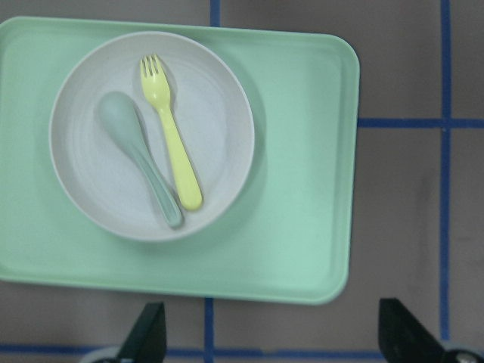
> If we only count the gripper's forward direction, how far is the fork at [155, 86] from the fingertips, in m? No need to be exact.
Around 0.20 m.
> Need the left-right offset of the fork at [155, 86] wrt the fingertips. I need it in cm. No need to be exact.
10 cm to the left.
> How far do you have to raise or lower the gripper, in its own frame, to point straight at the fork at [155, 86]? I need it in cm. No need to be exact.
13 cm up.
